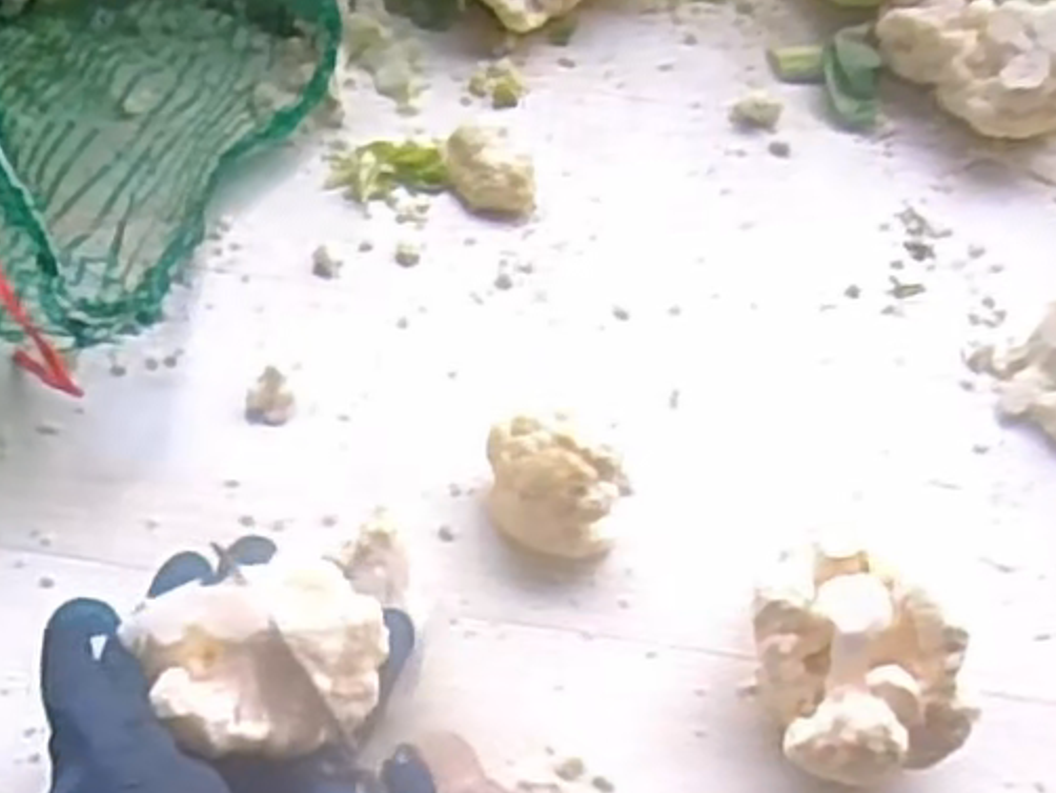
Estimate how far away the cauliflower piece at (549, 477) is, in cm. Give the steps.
Opposite edges: (557, 414), (557, 557)
True size ≈ 5.0 cm
Size in the image = 557 − 414 = 143 px
Focal length ≈ 1410 px
Depth = focal length × true size / size in the image = 1410 × 5.0 / 143 = 49.3 cm
